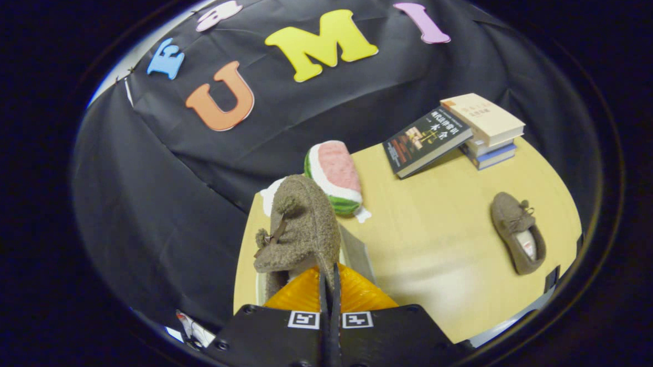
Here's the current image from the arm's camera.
1. Estimate depth: the plush watermelon slice at x=335, y=176.
46.1 cm
2. Estimate depth: pixel x=259, y=211.
75.0 cm
3. Estimate depth: pixel x=276, y=309.
6.4 cm
4. Estimate depth: pixel x=425, y=140.
45.1 cm
5. Estimate depth: the smooth yellow-wood table at x=437, y=244.
31.6 cm
6. Estimate depth: pixel x=472, y=171.
37.9 cm
7. Give the depth of pixel x=330, y=62 relative to the camera.
52.6 cm
